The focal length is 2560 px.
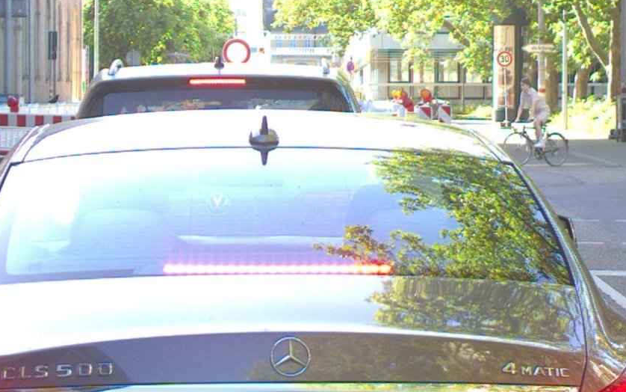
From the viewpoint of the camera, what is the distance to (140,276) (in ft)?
18.3

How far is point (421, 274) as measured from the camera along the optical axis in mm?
5541

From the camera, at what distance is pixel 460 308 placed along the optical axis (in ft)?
17.3

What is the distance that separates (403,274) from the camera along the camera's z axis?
18.2 ft
